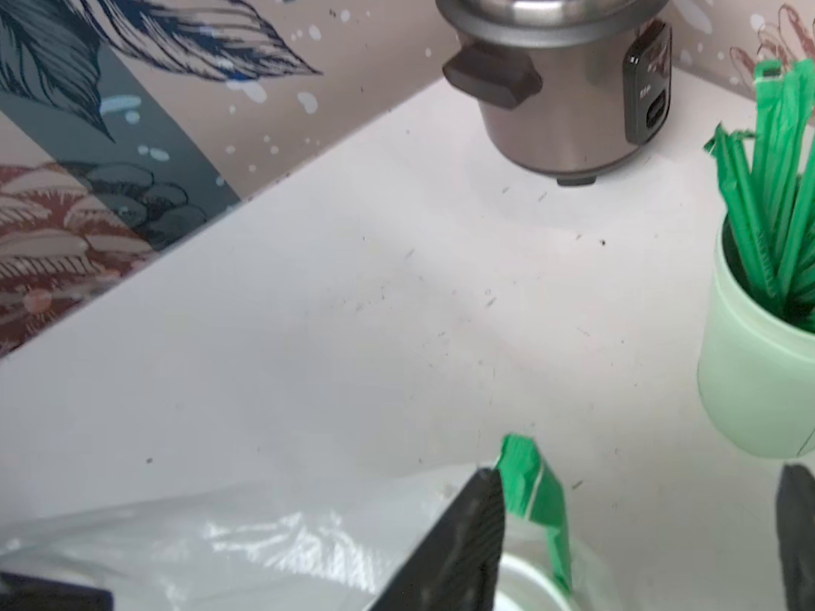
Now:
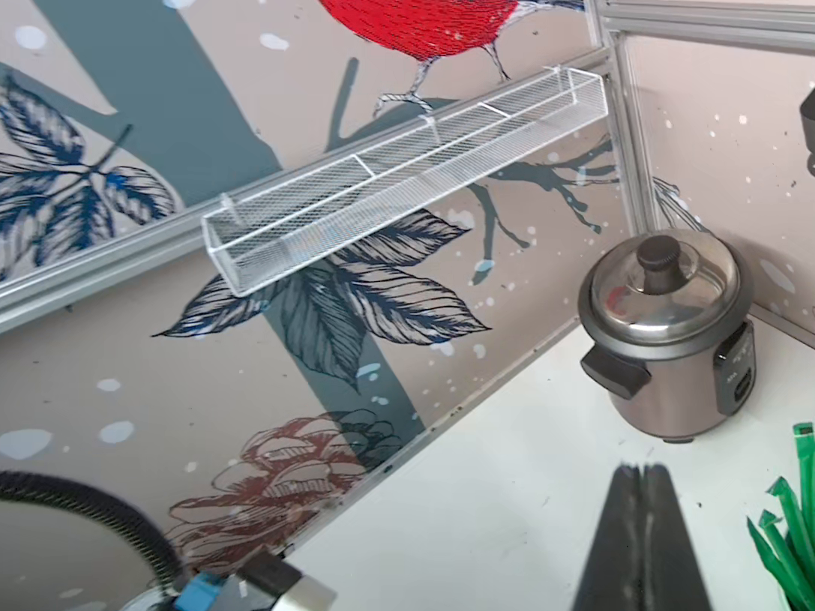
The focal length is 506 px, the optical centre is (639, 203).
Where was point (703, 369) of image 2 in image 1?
[609, 77]
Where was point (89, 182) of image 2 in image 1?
out of view
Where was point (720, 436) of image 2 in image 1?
[627, 176]
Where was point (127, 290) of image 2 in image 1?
out of view
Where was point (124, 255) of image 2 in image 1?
out of view
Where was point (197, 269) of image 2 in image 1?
out of view
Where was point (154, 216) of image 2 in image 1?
out of view
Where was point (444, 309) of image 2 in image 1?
[240, 31]
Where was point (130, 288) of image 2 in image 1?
out of view
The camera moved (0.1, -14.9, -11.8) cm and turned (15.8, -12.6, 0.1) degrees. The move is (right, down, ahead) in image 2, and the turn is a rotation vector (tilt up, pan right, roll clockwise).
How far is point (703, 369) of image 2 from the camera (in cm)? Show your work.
In image 1: (609, 77)
Lens distortion: small, but non-square pixels can throw off triangulation
Depth ≈ 54.6 cm
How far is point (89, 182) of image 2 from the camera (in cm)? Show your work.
In image 1: out of view, so can't triangulate
Depth ≈ 45.2 cm
